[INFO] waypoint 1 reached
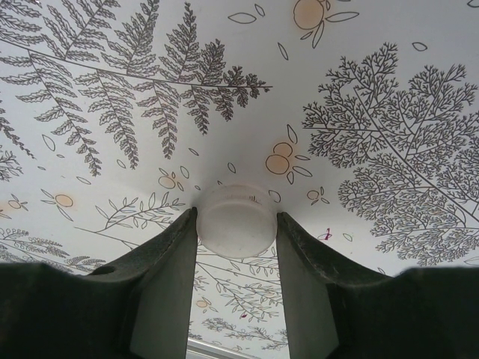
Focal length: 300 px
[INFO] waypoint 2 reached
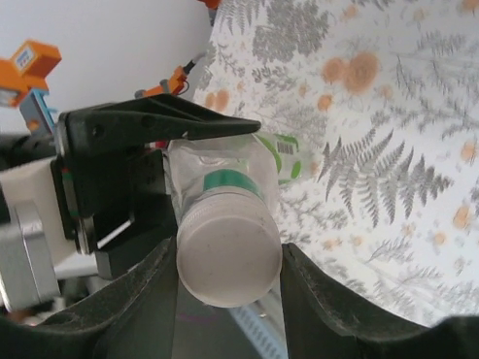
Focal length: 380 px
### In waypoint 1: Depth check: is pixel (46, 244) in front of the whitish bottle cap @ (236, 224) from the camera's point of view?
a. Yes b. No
b

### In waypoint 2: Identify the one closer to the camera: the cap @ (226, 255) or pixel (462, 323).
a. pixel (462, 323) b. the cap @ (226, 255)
a

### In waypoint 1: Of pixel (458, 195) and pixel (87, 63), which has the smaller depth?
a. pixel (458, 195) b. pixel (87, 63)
b

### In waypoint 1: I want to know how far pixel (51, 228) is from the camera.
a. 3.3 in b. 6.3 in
b

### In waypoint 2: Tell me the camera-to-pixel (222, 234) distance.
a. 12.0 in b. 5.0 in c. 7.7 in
b

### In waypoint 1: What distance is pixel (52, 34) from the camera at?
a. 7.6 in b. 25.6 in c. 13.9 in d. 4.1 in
d

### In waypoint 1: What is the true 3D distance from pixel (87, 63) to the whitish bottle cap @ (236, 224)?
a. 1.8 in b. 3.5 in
b

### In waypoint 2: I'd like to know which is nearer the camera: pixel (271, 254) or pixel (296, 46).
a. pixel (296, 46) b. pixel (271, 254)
b

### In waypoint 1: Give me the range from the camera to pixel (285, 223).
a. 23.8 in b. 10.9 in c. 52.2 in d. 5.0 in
d

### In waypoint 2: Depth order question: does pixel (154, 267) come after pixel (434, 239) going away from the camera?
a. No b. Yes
a

